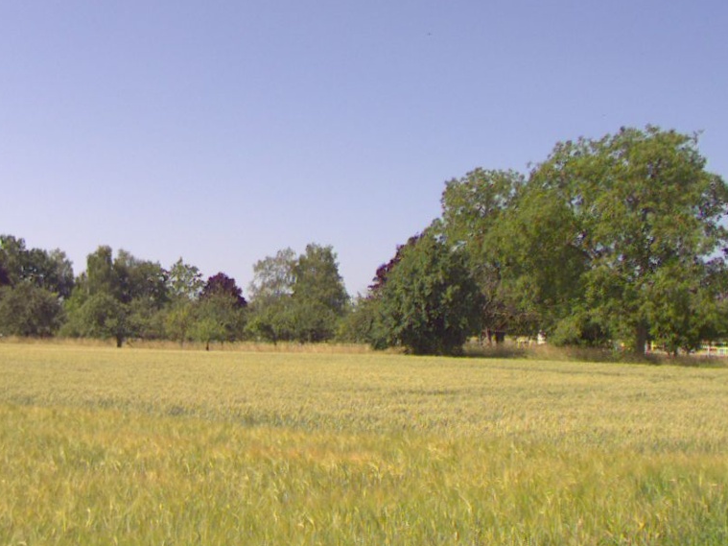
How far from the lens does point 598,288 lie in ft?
205

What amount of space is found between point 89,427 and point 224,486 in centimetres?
643

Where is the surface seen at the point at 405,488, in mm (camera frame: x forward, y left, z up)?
(8745, -346, -1867)

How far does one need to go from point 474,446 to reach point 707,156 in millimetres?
58109

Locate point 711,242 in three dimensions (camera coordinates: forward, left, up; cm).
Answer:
(6011, -1909, 149)

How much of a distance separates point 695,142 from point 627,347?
42.7 feet

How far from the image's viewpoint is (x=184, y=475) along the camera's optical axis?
9972mm

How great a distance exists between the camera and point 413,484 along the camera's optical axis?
902 centimetres

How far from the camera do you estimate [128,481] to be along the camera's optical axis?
9926 millimetres

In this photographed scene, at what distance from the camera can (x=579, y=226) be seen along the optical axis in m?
63.9

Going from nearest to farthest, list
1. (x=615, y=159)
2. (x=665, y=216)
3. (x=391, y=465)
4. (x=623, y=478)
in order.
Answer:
(x=623, y=478) → (x=391, y=465) → (x=665, y=216) → (x=615, y=159)

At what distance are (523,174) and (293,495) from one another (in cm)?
7492

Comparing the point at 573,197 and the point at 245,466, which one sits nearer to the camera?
the point at 245,466

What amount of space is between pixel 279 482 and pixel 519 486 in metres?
2.27

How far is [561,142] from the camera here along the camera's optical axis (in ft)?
224

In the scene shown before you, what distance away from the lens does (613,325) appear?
62.0 metres

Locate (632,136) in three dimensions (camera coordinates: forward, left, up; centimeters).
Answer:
(6529, -1613, 801)

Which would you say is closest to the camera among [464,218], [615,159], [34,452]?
[34,452]

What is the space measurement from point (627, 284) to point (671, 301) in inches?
164

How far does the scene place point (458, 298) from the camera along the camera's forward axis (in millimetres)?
64951

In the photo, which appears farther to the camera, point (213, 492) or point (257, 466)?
point (257, 466)

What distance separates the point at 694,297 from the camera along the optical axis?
6120 centimetres

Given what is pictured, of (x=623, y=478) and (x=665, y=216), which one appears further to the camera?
(x=665, y=216)
